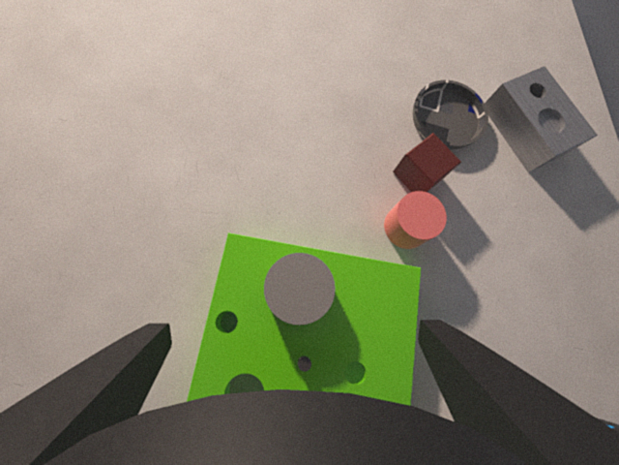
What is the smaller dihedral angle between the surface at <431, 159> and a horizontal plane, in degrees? 0 degrees
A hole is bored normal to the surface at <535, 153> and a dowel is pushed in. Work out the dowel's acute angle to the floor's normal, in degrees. 90 degrees
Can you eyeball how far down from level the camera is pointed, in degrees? 74 degrees
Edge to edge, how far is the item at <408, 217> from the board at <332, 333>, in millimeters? 16 mm
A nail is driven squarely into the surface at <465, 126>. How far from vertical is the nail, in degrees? 0 degrees
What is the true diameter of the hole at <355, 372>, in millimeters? 13 mm
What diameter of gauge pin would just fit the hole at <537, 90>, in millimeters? 14 mm
